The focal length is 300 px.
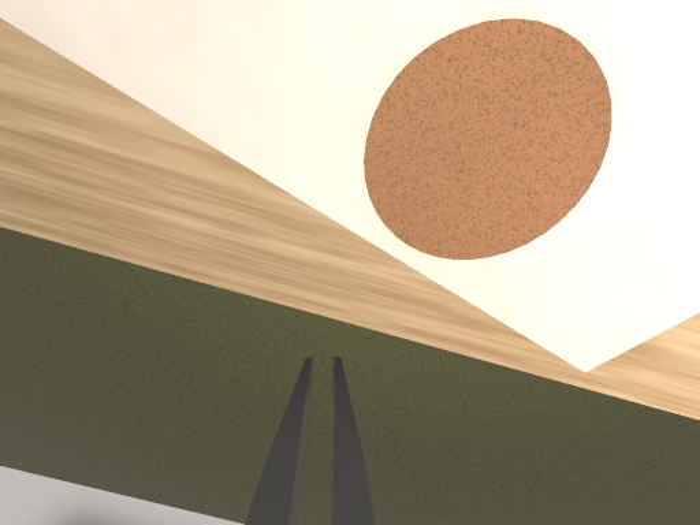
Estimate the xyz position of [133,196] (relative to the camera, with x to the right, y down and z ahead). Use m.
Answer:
(-0.106, -0.032, 0.148)

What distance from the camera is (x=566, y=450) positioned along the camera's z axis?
1.814m

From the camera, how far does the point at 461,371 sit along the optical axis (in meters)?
1.535

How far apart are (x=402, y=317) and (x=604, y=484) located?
2815 millimetres

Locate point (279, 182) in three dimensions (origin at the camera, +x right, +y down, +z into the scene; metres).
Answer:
(-0.031, -0.035, 0.133)

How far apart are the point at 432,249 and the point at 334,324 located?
1359 millimetres

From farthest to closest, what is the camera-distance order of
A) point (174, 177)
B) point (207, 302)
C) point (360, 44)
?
1. point (207, 302)
2. point (174, 177)
3. point (360, 44)

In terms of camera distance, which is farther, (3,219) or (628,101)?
(3,219)

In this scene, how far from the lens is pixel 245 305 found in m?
1.456

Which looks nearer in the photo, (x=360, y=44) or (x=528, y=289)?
(x=360, y=44)

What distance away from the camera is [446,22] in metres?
0.097

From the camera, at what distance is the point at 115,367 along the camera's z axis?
188.6 cm

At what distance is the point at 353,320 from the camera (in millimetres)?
177

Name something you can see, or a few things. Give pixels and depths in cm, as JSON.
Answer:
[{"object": "coaster", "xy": [487, 138], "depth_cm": 11.0}]

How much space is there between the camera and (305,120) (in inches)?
4.63

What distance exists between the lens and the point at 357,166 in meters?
0.125

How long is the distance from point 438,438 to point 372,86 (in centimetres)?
220.8

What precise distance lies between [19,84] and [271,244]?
0.391ft
